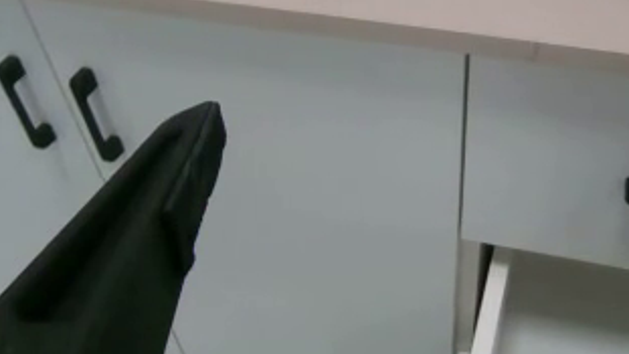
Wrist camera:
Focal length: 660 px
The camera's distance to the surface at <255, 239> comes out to 72.4cm.
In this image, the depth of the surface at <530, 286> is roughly 76.2cm.
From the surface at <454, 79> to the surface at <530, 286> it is 36.9cm.
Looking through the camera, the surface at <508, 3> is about 47.6cm away.
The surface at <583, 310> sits 73.3cm from the camera.
